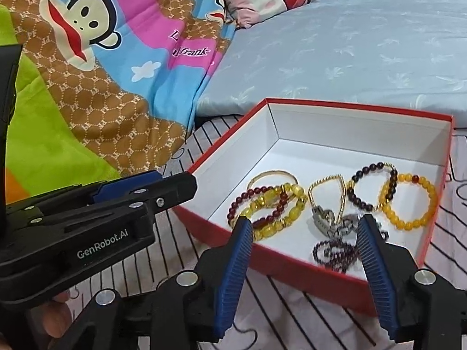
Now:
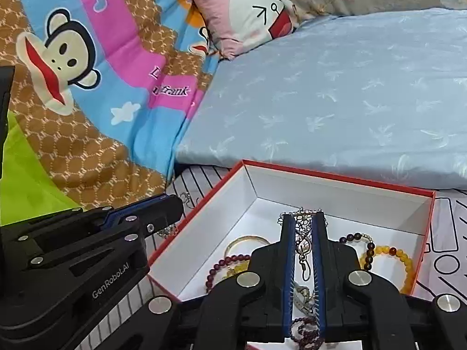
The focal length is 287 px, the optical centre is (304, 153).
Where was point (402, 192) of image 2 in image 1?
[422, 117]
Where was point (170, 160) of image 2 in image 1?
[190, 113]
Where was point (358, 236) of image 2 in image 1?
[381, 165]
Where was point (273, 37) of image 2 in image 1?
[288, 8]
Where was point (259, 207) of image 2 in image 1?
[282, 147]
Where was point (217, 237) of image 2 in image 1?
[239, 173]
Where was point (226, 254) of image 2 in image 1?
[248, 187]
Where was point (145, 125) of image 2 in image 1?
[165, 82]
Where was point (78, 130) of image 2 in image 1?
[99, 85]
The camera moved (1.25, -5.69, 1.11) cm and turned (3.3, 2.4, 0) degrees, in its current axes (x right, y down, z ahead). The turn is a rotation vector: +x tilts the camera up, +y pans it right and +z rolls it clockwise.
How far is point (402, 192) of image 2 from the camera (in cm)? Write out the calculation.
Match in image 1: (422, 117)
Lens distortion: too large to triangulate
Estimated depth ≈ 25.9 cm
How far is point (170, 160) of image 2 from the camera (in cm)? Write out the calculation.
Match in image 1: (190, 113)
Lens distortion: too large to triangulate
Estimated depth ≈ 45.5 cm
